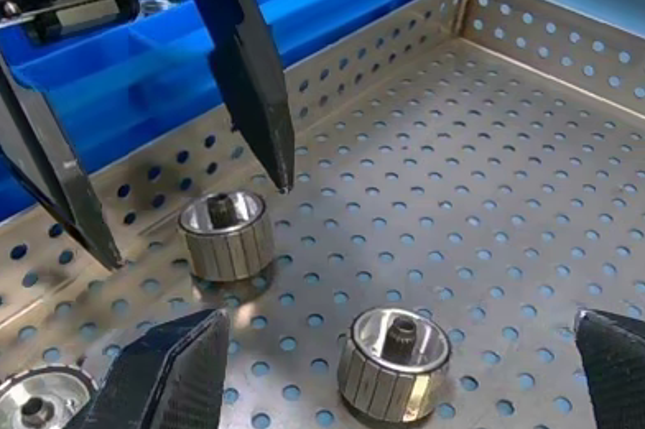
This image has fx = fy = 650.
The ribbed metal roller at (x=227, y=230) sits 24.0 centimeters from the camera.
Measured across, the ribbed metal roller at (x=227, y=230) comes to 3.2 centimeters.
